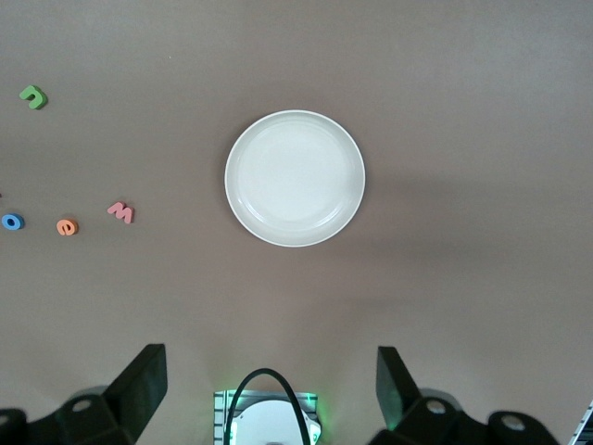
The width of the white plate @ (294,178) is 7.8 inches.
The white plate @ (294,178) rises 0.7 inches from the table.
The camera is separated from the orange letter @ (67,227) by 20.9 inches.
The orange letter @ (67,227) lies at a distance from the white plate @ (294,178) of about 13.7 inches.
